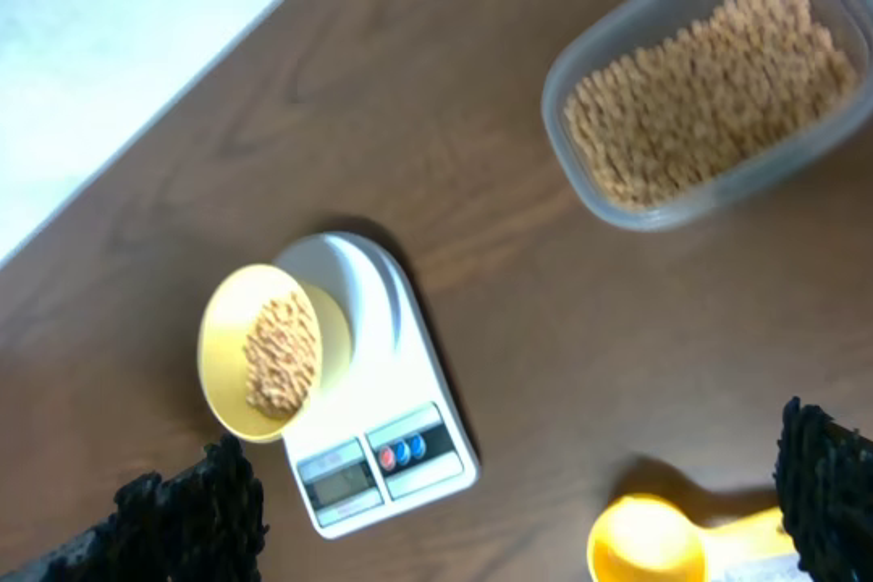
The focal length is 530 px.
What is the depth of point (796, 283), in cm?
30.0
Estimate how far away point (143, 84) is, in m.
0.536
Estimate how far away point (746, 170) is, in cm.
24.9
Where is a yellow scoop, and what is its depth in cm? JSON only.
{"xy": [650, 547], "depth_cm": 30.3}
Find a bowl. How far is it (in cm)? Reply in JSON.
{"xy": [257, 283], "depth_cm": 38.6}
